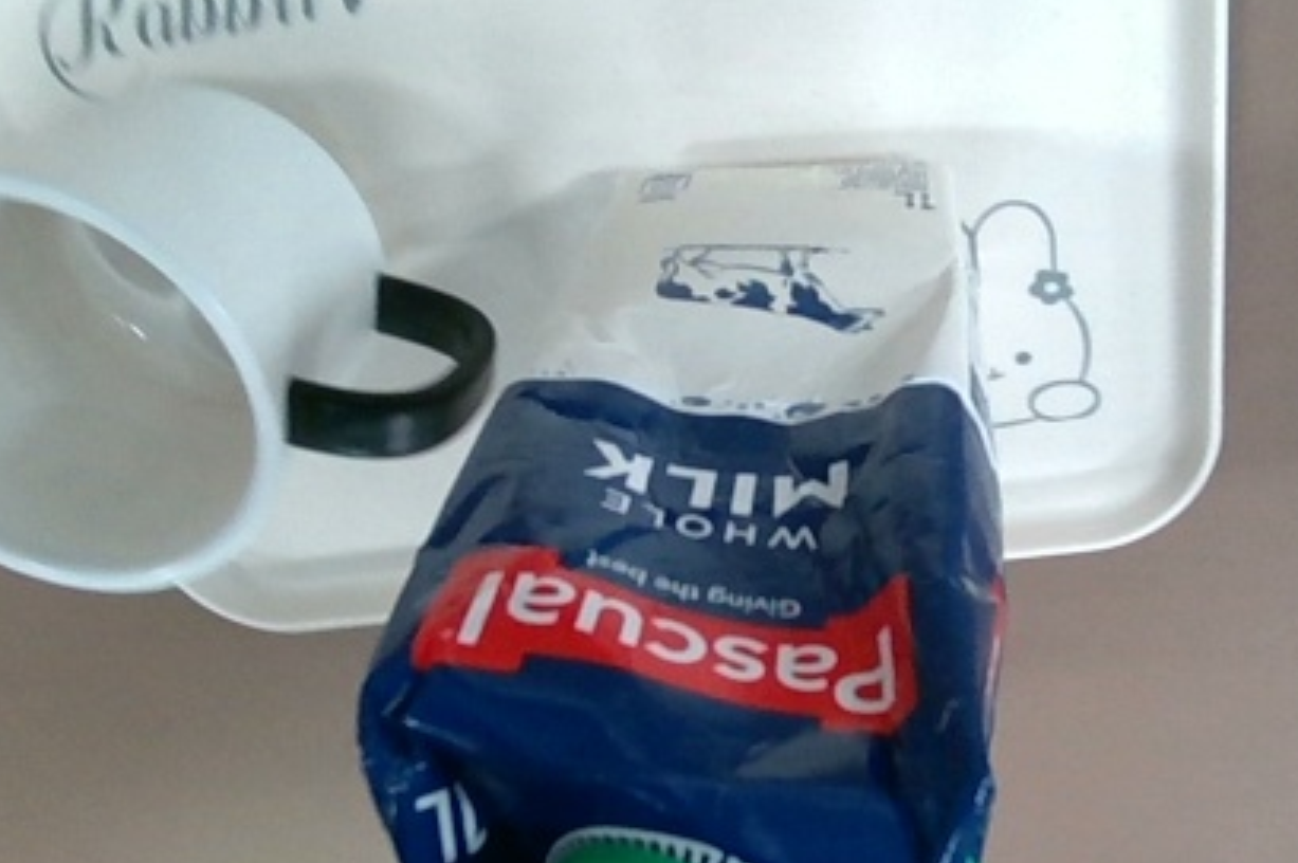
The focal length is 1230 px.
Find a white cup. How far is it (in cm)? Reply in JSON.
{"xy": [71, 334], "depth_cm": 29.9}
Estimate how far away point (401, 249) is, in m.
0.310
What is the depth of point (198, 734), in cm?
41.3
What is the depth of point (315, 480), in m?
0.352
